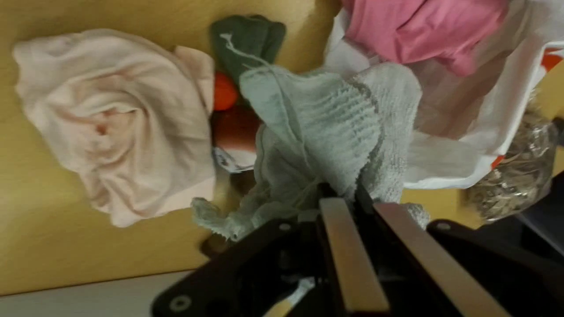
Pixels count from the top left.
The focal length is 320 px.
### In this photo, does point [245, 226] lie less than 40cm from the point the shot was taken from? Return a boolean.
true

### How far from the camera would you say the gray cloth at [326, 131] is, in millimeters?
143mm

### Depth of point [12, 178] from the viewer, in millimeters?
361mm

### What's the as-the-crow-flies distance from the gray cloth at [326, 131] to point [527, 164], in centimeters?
67.6cm

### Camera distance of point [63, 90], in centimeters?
29.6cm

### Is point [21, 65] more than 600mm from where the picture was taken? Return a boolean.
false

